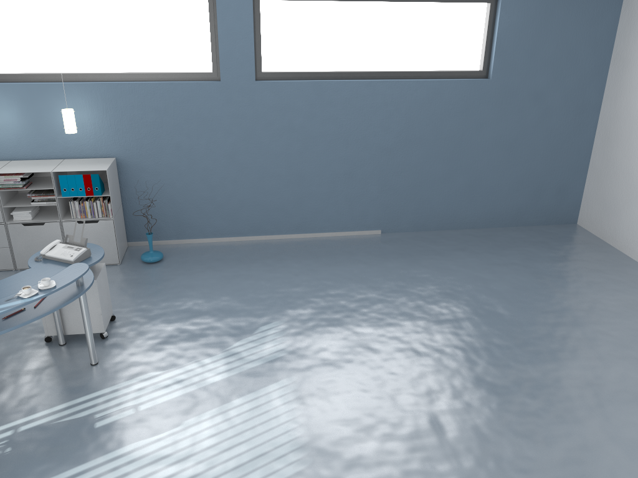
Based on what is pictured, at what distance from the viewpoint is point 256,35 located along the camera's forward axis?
6.32 metres

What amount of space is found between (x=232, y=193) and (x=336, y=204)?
52.9 inches

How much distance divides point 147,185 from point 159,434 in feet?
11.7

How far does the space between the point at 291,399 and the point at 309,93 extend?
12.4 ft

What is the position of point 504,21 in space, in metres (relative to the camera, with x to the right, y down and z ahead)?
(2.22, -2.60, 6.60)

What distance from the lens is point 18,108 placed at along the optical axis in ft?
20.2

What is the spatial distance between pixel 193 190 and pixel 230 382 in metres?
3.05

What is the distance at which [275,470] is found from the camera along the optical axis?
3635 mm

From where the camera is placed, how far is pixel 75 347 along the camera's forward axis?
491cm

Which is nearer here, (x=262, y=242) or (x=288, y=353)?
(x=288, y=353)

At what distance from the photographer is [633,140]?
6654 millimetres

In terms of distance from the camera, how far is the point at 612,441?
391cm

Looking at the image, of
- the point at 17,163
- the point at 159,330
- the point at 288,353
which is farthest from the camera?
the point at 17,163

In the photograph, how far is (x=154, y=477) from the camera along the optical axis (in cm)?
357

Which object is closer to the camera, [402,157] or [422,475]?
[422,475]

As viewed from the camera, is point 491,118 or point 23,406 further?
point 491,118

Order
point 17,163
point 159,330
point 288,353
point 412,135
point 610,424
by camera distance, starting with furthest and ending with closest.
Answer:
point 412,135, point 17,163, point 159,330, point 288,353, point 610,424

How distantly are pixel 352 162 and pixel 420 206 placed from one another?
1.14m

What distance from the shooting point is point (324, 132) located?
6793 millimetres

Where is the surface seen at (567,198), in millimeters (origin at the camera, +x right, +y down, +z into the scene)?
(3448, -558, 7672)

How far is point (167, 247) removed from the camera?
6.95 metres

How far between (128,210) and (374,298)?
128 inches

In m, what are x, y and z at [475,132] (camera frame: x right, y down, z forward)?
(2.01, -1.37, 7.09)
